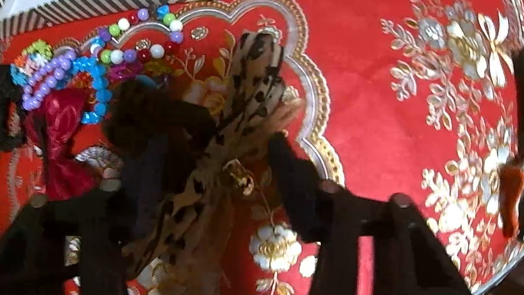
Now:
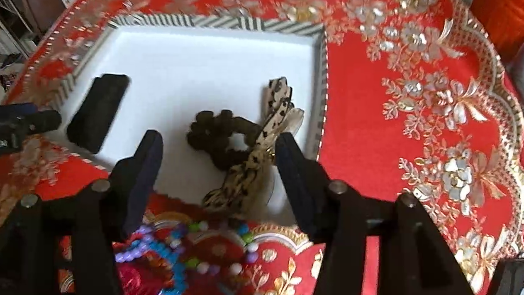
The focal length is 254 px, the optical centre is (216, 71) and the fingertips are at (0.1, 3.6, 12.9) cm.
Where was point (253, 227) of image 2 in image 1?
[176, 8]
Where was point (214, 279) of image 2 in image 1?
[133, 71]
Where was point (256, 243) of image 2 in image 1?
[182, 23]
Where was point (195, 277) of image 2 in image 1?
[110, 72]
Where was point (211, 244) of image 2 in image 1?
[134, 40]
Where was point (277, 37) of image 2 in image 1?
out of view
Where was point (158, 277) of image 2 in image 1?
[80, 96]
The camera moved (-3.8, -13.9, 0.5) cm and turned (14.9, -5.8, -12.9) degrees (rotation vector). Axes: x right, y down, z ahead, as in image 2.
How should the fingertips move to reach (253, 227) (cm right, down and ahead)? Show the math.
Same point in image 1: (176, 8)
Lens distortion: too large to triangulate
Estimated depth ~ 19.4 cm
Right of the camera ~ 3.3 cm
Down from the camera ~ 13.8 cm
Offset = (right, down, depth) - fingertips = (3.3, 13.8, 19.4) - (0.1, 3.6, 12.9) = (3.2, 10.2, 6.5) cm
If I closed now, would that point be between the fingertips? no
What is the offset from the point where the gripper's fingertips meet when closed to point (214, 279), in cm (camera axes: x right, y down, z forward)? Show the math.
Same point in image 1: (133, 71)
Lens distortion: too large to triangulate
Estimated depth ~ 15.8 cm
Right of the camera ~ -0.2 cm
Down from the camera ~ 17.2 cm
Offset = (right, down, depth) - fingertips = (-0.2, 17.2, 15.8) - (0.1, 3.6, 12.9) = (-0.3, 13.6, 2.9) cm
If I closed now, would that point be between the fingertips? no
